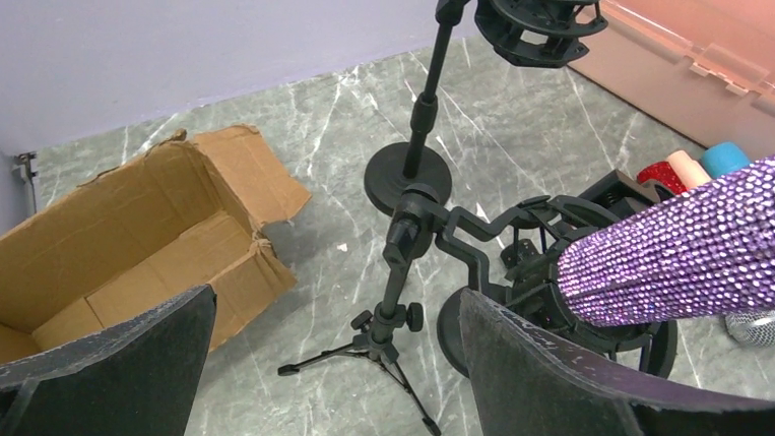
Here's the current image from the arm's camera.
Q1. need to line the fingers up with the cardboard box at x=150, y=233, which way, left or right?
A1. Left

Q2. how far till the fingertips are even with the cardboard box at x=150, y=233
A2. Approximately 9.0 in

